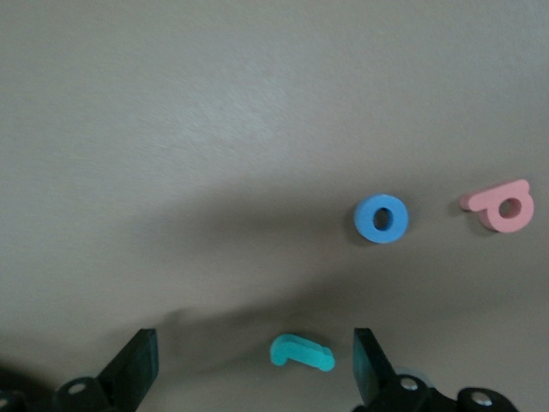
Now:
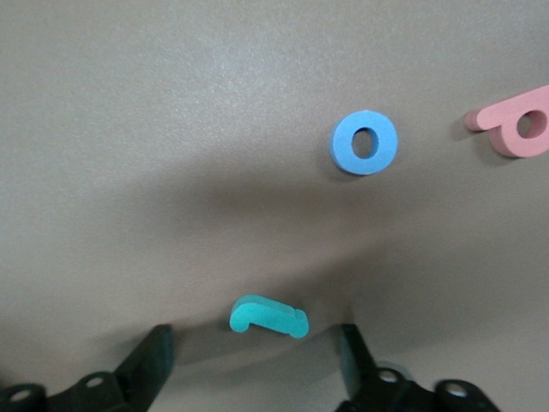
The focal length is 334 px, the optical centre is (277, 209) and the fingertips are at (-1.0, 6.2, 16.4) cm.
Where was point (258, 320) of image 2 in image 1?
[294, 356]
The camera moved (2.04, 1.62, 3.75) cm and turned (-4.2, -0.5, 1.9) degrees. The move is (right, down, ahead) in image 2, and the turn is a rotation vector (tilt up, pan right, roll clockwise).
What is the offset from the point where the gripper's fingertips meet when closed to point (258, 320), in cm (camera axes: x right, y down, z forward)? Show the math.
In image 1: (294, 356)
Lens distortion: small
Corrected for the turn = (294, 356) rotated by (4.2, 0.5, -1.9) degrees = (301, 327)
Disparity in x = 301 - 258 = 43 px
Pixels from centre = 301 - 277 = 24 px
Depth = (focal length × move right - pixels from centre × move ahead) / disparity = (334 × 2.04 - 24 × 3.75) / 43 = (681.36 - 90) / 43 = 591.36 / 43 = 13.8 cm
Right of the camera = (x - centre x) × depth / focal length = (258 - 277) × 13.8 / 334 = -0.8 cm
Down from the camera = (y - centre y) × depth / focal length = (320 - 209) × 13.8 / 334 = 4.6 cm
From the fingertips = (right, down, depth) - fingertips = (-0.8, 4.6, 13.8) - (-1.0, 6.2, 16.4) = (0.2, -1.6, -2.6) cm
Between the fingers? no
